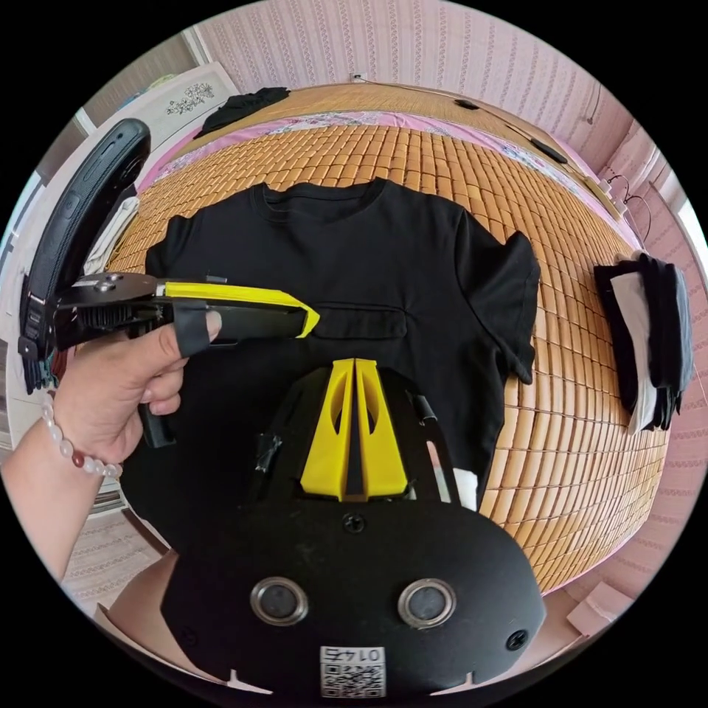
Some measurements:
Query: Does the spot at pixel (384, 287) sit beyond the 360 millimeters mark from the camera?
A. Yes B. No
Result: B
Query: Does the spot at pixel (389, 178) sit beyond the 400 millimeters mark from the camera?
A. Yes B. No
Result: B
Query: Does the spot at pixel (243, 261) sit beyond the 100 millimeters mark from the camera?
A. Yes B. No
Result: A
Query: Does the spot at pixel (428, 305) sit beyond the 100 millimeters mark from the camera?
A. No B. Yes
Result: B
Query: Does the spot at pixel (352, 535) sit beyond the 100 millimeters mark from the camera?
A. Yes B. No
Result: B
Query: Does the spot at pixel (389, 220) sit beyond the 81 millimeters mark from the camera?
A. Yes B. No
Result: A
